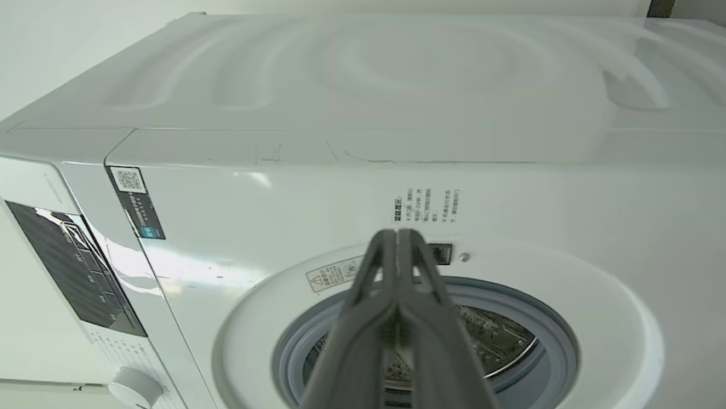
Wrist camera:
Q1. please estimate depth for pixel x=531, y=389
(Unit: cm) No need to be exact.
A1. 50

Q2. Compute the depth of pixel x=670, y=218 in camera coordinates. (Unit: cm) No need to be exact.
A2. 29

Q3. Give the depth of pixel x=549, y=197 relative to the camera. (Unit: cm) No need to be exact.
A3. 29

